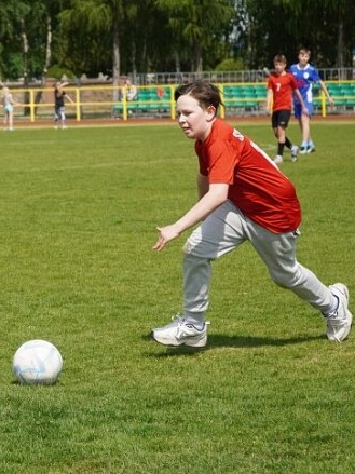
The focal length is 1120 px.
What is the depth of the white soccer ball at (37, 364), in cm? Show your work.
Opposite edges: (11, 361), (63, 361)
Physical span: about 27.7 cm
Apparent span = 63 - 11 = 52 px
Distance from the camera = focal length * physical span / apparent span = 1120 * 27.7 / 52 = 596.6 cm
